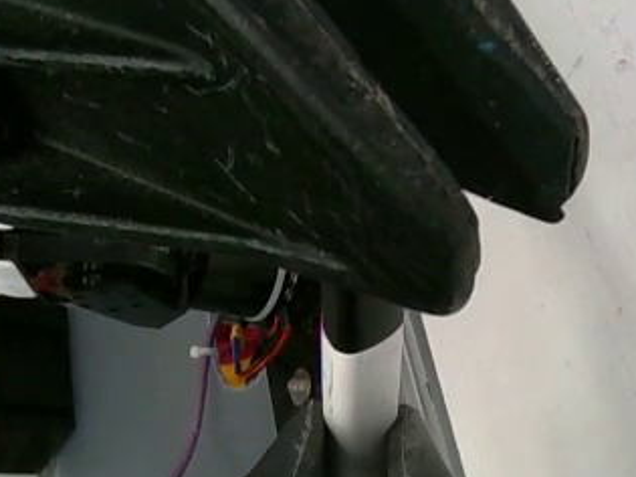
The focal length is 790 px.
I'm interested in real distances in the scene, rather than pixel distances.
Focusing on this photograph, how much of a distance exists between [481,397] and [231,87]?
0.824 feet

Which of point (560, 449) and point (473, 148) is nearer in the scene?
point (473, 148)

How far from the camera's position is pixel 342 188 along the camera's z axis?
0.279 ft

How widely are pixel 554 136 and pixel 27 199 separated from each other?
0.072 metres

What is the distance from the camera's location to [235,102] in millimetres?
89

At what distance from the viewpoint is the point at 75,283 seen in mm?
373

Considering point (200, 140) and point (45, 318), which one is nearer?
point (200, 140)

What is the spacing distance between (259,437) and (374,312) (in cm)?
36.8

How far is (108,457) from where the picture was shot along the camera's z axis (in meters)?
0.677

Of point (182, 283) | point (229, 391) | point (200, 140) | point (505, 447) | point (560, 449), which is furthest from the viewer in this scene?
point (229, 391)

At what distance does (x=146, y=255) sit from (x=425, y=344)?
0.133 meters

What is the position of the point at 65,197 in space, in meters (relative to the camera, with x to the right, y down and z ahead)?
(-0.034, -0.005, 0.114)

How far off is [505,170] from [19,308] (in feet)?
2.537

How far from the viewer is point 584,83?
0.984 feet

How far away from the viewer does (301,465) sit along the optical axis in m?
0.109

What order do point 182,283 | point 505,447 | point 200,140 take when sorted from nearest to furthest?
point 200,140 → point 505,447 → point 182,283

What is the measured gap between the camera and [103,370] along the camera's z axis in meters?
0.723

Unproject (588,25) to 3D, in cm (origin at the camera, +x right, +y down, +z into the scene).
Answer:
(10.4, -8.1, 30.4)

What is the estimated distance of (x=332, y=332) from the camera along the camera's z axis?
0.118 meters

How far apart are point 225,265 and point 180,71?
0.331 meters

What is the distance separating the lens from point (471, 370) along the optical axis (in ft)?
1.053

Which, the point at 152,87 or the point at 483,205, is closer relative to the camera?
the point at 152,87

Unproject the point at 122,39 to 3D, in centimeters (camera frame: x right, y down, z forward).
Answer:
(-2.2, -2.2, 9.5)
